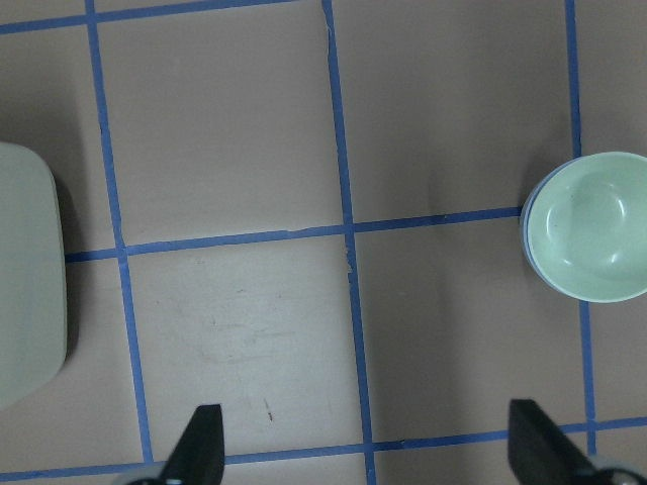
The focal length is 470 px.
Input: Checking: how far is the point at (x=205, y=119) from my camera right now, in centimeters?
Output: 47.9
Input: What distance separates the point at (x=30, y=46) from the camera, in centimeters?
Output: 47.5
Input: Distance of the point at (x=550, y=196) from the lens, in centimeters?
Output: 45.5
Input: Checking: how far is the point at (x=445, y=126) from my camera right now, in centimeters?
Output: 47.7
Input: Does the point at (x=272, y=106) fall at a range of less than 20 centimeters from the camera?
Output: no
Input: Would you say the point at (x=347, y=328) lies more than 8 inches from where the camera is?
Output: yes
